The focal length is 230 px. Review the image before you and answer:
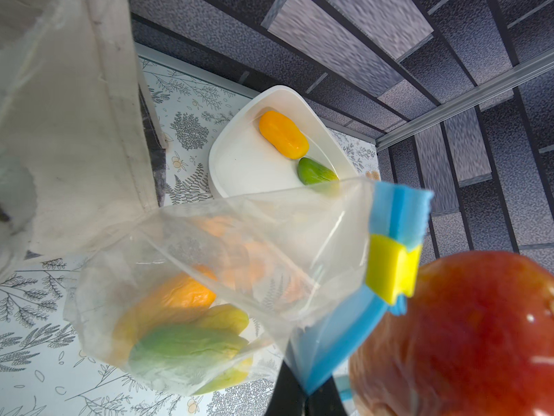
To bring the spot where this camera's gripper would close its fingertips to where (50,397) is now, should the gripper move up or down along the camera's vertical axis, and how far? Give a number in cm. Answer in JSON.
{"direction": "down", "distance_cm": 13.4}

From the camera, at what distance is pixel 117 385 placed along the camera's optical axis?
0.297 metres

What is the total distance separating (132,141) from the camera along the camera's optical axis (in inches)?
6.39

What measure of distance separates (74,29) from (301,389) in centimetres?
13.6

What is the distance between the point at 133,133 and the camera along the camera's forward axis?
0.513ft

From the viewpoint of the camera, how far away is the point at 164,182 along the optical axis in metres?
0.372

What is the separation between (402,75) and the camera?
53.2 centimetres

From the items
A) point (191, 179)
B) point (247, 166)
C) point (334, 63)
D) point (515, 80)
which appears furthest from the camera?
point (515, 80)

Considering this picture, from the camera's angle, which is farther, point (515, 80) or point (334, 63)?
point (515, 80)

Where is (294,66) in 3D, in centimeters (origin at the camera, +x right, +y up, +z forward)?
(3.8, 27.8, 48.7)

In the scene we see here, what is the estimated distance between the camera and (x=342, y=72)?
1.680ft

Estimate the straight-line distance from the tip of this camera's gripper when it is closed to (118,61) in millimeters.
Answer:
143

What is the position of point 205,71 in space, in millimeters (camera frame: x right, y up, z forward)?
(-136, 247, 469)

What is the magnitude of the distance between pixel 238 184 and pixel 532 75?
745mm

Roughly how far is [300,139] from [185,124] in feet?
0.707

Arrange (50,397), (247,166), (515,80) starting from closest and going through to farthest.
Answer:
(50,397)
(247,166)
(515,80)

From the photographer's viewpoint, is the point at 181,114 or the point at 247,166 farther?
the point at 247,166

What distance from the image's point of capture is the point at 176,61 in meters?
0.434

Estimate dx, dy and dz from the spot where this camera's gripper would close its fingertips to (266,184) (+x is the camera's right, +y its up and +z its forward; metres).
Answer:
(-0.028, 0.094, 0.378)

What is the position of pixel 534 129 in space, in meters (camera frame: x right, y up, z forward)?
(0.625, 0.179, 0.501)

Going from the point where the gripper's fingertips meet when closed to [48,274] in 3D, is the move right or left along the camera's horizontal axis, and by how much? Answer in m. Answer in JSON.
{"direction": "left", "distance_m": 0.261}

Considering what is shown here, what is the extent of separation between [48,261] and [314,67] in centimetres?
51.7

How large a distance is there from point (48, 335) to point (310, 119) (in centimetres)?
48.4

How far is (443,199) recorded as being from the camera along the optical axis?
66.1 centimetres

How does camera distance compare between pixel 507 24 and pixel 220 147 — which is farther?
pixel 507 24

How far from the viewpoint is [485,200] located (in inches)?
22.66

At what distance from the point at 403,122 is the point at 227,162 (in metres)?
0.614
